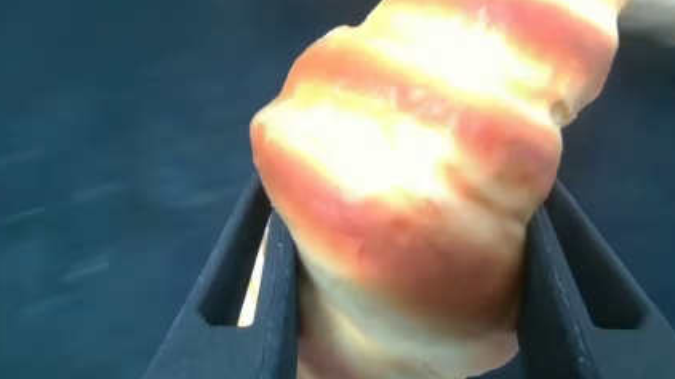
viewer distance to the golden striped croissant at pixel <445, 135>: 85 mm
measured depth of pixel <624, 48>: 222 mm
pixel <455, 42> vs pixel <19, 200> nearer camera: Pixel <455, 42>
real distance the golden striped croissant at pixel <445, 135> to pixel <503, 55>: 19 mm
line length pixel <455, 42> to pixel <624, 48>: 171 mm
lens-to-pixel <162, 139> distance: 227 mm
